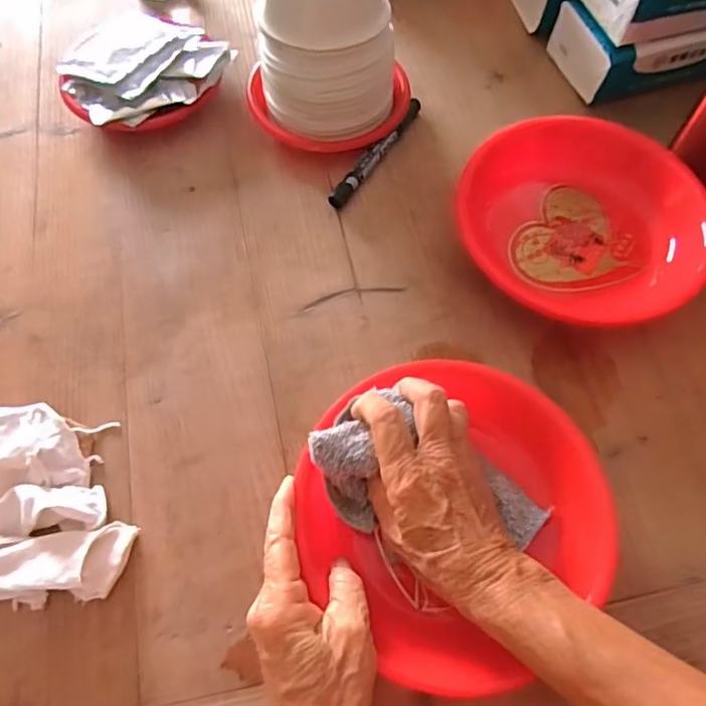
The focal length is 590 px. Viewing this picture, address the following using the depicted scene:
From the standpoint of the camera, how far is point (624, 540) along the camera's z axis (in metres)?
0.384

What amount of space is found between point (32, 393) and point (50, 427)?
41 millimetres

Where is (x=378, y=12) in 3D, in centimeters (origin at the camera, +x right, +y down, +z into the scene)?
(2.0, -26.7, 46.3)

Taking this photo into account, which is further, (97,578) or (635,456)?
(635,456)

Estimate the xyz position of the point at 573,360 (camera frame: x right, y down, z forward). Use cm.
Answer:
(16.4, 0.6, 43.9)

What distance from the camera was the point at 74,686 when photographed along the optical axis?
345 mm

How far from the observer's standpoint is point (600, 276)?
0.456 metres

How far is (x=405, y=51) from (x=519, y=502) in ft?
1.453

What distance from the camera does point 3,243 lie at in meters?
0.481

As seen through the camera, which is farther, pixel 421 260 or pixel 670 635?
pixel 421 260

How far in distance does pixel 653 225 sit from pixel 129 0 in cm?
56.3

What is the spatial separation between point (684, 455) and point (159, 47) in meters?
0.540

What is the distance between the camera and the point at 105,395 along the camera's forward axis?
1.393 feet

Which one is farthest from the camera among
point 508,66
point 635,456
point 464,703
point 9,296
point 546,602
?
point 508,66

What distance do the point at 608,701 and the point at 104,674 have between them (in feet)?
0.904

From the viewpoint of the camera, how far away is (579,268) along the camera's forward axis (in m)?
0.460

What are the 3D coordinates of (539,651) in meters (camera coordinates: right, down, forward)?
(0.091, 0.146, 0.289)

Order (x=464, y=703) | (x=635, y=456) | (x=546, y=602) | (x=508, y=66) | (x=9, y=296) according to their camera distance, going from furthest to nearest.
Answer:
1. (x=508, y=66)
2. (x=9, y=296)
3. (x=635, y=456)
4. (x=464, y=703)
5. (x=546, y=602)

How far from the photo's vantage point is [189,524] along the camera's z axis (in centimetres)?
38.7

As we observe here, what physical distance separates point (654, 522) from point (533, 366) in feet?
0.423

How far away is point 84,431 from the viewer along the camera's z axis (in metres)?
0.408

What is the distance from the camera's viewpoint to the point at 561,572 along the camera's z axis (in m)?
0.354

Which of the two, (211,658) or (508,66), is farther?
(508,66)
